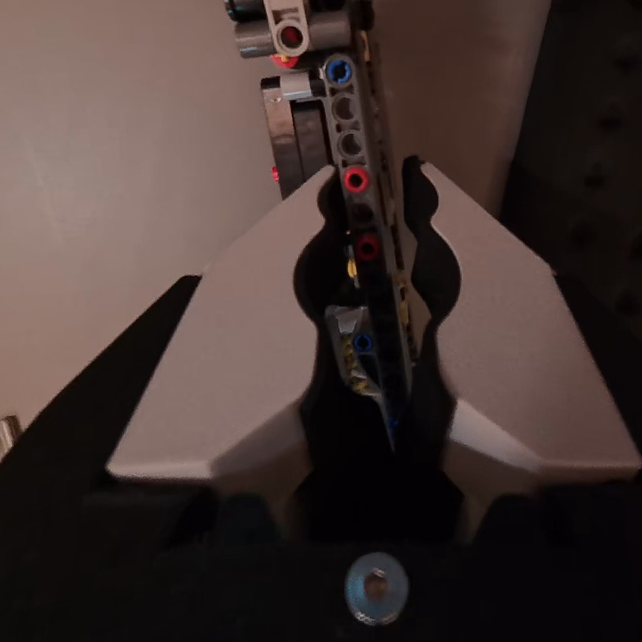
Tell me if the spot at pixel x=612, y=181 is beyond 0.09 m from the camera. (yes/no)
Yes.
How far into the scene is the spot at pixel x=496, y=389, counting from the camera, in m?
0.074 m.
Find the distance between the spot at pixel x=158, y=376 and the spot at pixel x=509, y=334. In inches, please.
2.1 in.
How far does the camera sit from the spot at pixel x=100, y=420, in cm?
7.7 cm.
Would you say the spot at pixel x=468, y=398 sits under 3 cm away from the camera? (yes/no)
No.
